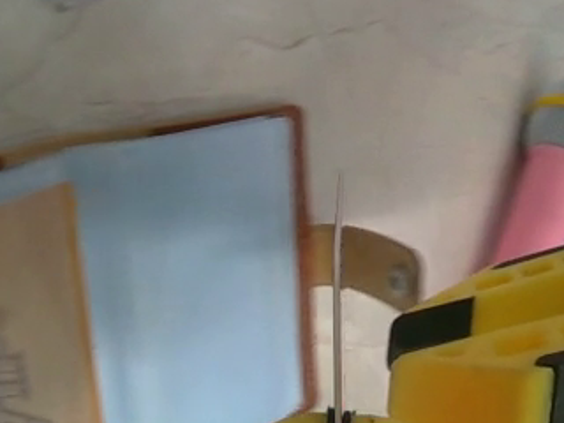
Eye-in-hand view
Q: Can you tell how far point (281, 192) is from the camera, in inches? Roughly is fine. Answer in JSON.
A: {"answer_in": 9}
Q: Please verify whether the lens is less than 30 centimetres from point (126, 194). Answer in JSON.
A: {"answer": true}
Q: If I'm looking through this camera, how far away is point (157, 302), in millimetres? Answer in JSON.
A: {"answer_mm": 178}
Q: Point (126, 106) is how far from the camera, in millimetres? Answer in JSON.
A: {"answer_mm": 174}
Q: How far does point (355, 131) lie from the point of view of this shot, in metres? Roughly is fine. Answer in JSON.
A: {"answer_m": 0.24}
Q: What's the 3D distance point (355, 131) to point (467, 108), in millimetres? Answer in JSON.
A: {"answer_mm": 83}
